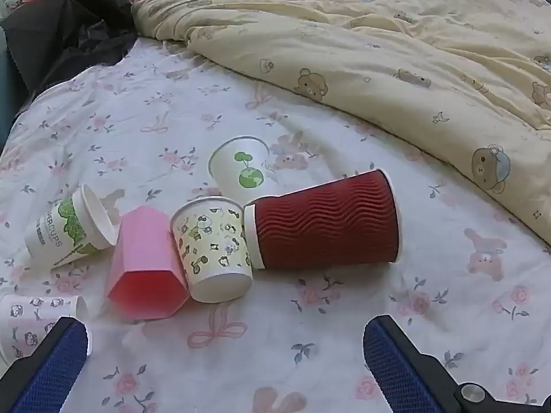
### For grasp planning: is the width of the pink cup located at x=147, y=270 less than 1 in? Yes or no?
no

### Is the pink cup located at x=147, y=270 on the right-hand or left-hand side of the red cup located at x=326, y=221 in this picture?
left

